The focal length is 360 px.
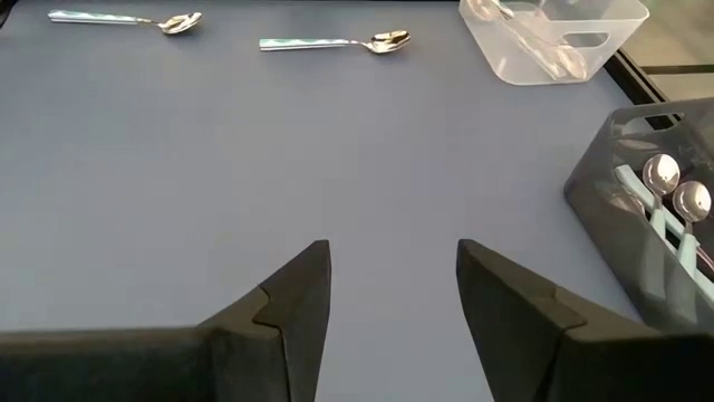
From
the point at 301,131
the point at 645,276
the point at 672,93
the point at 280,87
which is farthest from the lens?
the point at 672,93

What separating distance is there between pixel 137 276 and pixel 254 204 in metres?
0.102

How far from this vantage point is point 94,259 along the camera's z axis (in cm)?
27.4

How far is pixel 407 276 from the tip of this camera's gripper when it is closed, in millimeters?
181

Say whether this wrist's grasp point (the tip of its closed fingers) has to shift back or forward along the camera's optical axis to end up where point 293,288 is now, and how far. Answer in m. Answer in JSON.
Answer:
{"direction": "back", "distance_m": 0.033}

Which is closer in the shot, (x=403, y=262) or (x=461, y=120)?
(x=403, y=262)

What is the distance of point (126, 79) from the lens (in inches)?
15.36

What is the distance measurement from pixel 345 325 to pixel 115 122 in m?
0.297

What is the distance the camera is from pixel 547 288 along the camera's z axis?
73 millimetres

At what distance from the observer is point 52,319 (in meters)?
0.248

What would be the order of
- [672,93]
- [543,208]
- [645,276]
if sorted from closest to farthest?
[645,276]
[543,208]
[672,93]

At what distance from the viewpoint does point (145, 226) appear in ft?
0.960

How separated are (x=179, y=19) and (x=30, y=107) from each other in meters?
0.186

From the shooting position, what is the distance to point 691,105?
11.71 inches

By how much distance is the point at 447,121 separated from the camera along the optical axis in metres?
0.382

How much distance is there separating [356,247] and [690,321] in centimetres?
23.4

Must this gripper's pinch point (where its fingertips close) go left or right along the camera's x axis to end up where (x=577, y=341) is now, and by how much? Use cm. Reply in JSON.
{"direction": "right", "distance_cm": 2.3}

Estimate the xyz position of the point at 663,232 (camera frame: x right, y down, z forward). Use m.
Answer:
(0.252, 0.026, 0.296)

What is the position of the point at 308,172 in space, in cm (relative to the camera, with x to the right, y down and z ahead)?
(-4.3, -2.6, 33.3)

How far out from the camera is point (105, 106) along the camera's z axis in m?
0.365

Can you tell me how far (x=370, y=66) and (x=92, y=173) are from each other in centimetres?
30.4

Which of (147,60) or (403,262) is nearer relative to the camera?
(403,262)

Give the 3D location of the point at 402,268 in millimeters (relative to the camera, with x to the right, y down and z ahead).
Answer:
(36, 52, 286)

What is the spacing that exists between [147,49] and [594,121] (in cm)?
51.2

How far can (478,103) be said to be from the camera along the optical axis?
0.400m

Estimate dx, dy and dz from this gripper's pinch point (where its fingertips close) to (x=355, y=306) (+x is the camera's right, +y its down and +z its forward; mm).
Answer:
(-11, 58, 158)

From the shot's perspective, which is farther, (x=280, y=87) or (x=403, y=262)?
(x=280, y=87)
